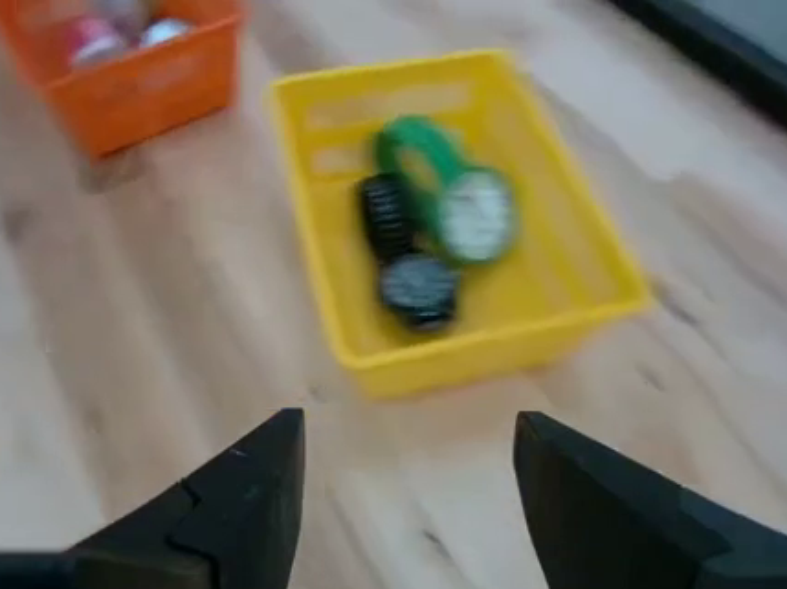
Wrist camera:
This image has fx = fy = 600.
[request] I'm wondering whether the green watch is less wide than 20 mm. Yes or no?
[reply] no
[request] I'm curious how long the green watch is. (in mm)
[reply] It's 77 mm long.
